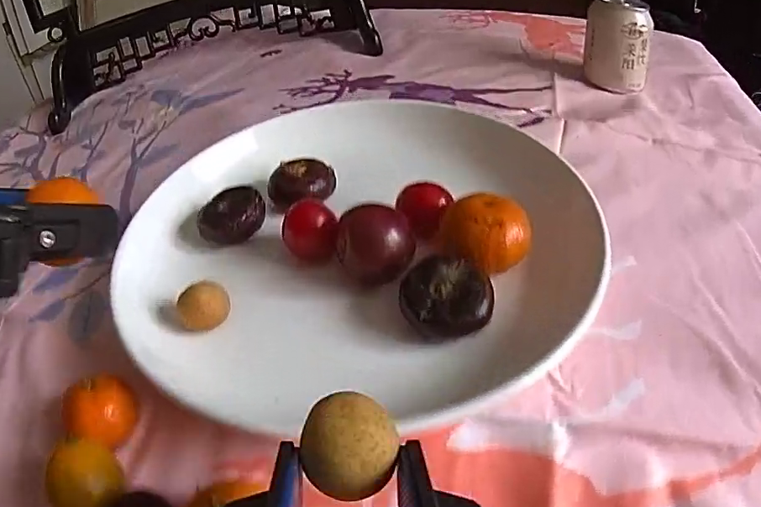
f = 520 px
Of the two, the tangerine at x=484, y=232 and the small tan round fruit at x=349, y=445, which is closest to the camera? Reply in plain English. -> In the depth comparison of the tangerine at x=484, y=232 and the small tan round fruit at x=349, y=445, the closer one is the small tan round fruit.
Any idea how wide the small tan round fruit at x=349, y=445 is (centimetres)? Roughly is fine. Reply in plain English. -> The small tan round fruit at x=349, y=445 is roughly 2 cm across.
